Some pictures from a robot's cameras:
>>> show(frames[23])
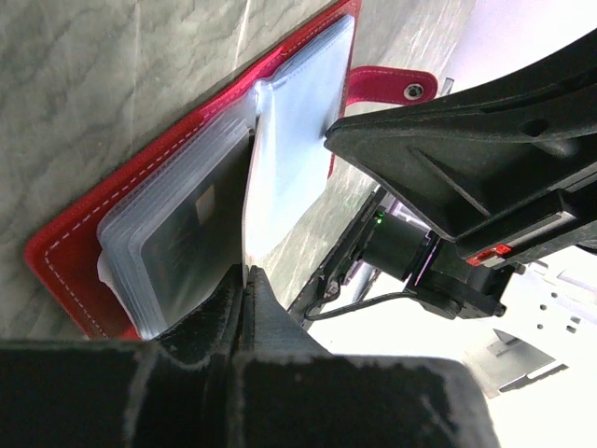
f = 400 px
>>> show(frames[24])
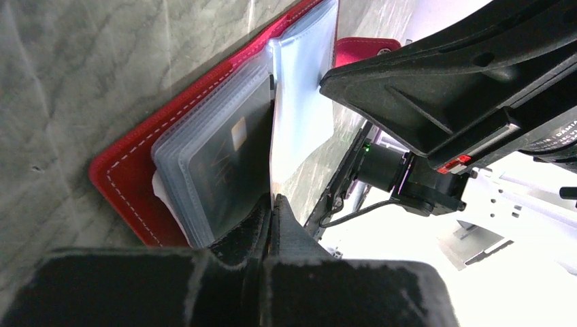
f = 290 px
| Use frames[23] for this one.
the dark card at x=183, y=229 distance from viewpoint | 113 millimeters |
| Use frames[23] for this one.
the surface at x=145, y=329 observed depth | 117 millimeters |
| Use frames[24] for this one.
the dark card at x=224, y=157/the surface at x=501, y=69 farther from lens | the surface at x=501, y=69 |
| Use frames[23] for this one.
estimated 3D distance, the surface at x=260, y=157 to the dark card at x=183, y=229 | 46 millimeters |
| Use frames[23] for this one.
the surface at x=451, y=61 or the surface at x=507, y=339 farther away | the surface at x=507, y=339 |
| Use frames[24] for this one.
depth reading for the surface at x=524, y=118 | 152 millimeters |
